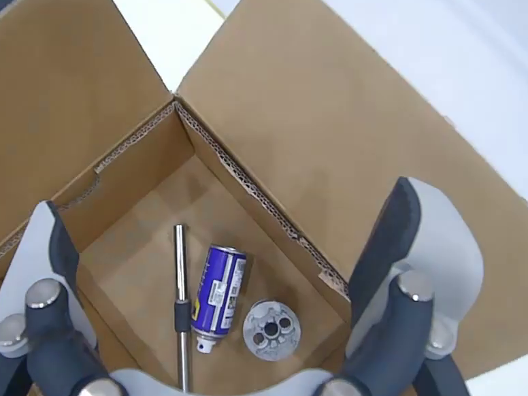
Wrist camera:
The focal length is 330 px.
### Planning a pinch grasp on the can at pixel (x=222, y=277): how wide is it?
about 43 millimetres

### What would a ruler say the can at pixel (x=222, y=277) is, lengthwise?
about 122 millimetres

### I'd like to know the distance between the box at pixel (x=280, y=147) and the can at pixel (x=222, y=277).
about 172 millimetres

